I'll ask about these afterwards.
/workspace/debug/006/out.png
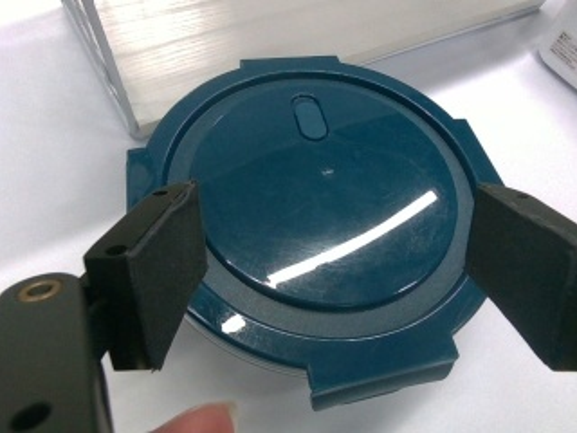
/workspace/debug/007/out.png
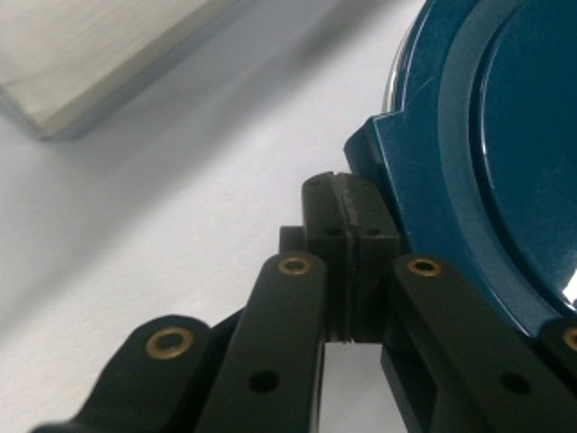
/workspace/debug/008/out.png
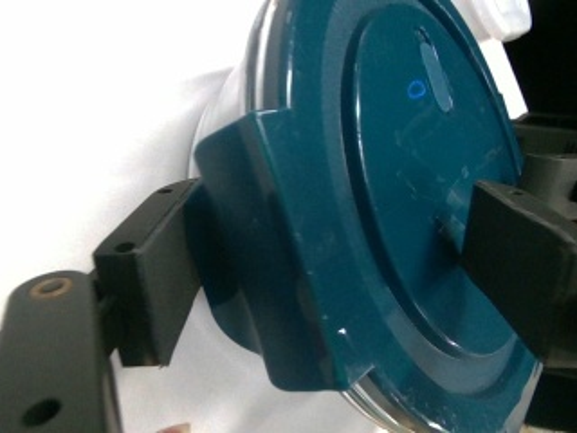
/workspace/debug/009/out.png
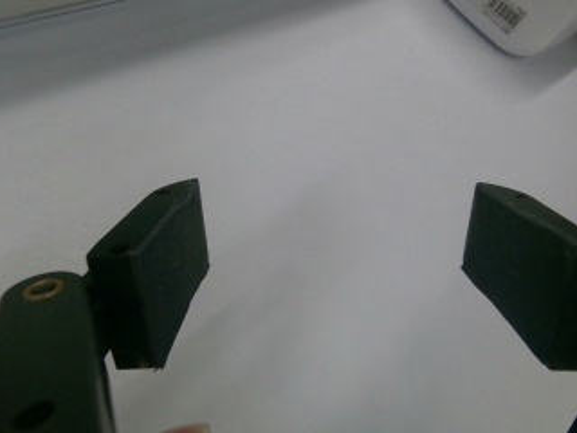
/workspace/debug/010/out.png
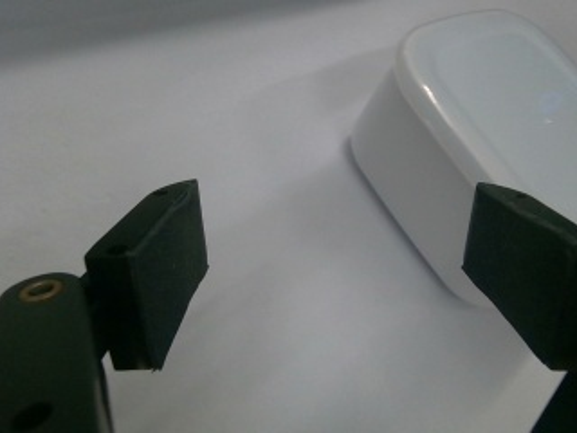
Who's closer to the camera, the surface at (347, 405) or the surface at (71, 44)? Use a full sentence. Between the surface at (347, 405) and the surface at (71, 44), the lens is nearest to the surface at (347, 405).
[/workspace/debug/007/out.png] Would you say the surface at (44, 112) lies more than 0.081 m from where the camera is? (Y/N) Y
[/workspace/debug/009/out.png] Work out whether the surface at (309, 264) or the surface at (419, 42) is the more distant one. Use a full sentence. Measured from the camera, the farther of the surface at (309, 264) and the surface at (419, 42) is the surface at (419, 42).
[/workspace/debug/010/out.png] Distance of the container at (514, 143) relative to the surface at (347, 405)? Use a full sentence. distance from the surface at (347, 405) to the container at (514, 143) is roughly 0.120 m
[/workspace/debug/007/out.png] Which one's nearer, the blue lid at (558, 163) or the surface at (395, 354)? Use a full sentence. Between the blue lid at (558, 163) and the surface at (395, 354), the lens is nearest to the surface at (395, 354).
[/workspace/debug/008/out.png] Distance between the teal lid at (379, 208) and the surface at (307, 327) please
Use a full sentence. As the crow flies, the teal lid at (379, 208) to the surface at (307, 327) is 0.028 m.
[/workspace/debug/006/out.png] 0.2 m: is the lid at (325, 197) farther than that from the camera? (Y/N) N
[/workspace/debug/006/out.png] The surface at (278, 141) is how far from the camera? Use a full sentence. The camera is separated from the surface at (278, 141) by 0.167 m.
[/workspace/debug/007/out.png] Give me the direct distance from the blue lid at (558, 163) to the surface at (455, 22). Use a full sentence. Going straight from the blue lid at (558, 163) to the surface at (455, 22) covers 0.047 m.
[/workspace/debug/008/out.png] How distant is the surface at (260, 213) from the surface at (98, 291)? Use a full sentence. Taking depth into account, the surface at (98, 291) and the surface at (260, 213) are 0.031 m apart.
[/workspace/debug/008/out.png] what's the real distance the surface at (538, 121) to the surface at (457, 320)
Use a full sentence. The direct distance between the surface at (538, 121) and the surface at (457, 320) works out to 0.169 m.
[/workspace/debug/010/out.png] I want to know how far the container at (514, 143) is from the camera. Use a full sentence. The estimated depth of the container at (514, 143) from the camera is 0.148 m.
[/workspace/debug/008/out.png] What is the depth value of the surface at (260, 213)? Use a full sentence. From the lens, the surface at (260, 213) is about 0.065 m away.
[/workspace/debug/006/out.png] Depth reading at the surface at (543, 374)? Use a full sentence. The depth of the surface at (543, 374) is 0.188 m.
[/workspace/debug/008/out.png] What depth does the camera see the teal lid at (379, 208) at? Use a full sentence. The teal lid at (379, 208) appears at a camera distance of 0.076 m.
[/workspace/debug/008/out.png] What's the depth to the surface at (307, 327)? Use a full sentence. From the lens, the surface at (307, 327) is about 0.063 m away.
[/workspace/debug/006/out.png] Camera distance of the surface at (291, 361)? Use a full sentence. The surface at (291, 361) has a depth from the camera of 0.122 m.
